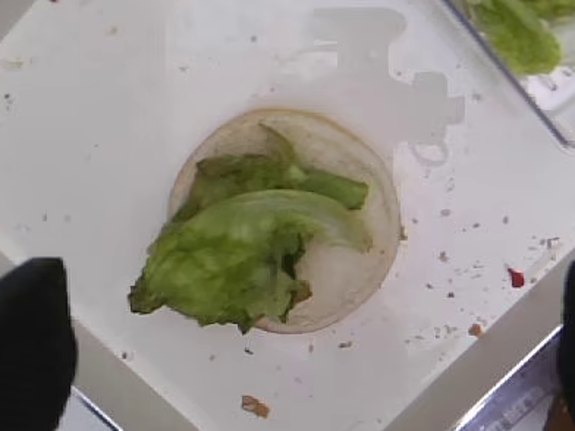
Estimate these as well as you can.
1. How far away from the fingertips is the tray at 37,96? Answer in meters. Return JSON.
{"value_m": 0.222}
